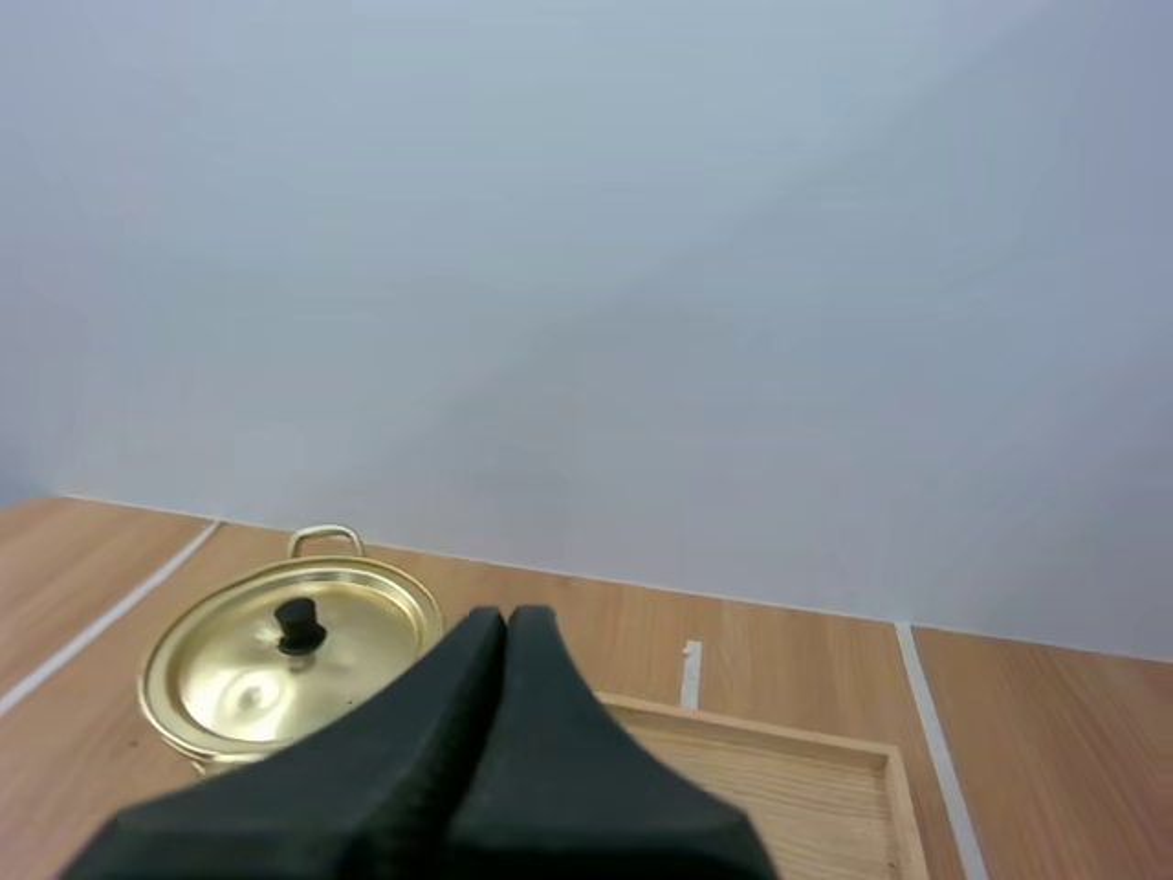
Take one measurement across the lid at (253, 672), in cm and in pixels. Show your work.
Real span ≈ 16.6 cm
Endpoints: (164, 736), (396, 570)
Span in pixels = √((396 - 164)² + (736 - 570)²) = 285 px
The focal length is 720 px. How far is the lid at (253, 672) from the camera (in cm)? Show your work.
Depth = focal length × real span / span in pixels = 720 × 16.6 / 285 = 41.9 cm
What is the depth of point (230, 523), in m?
0.668
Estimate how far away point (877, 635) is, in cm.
55.9
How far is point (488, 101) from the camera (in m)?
0.453
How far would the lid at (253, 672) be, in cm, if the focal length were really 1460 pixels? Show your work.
Depth = focal length × real span / span in pixels = 1460 × 16.6 / 285 = 85.0 cm
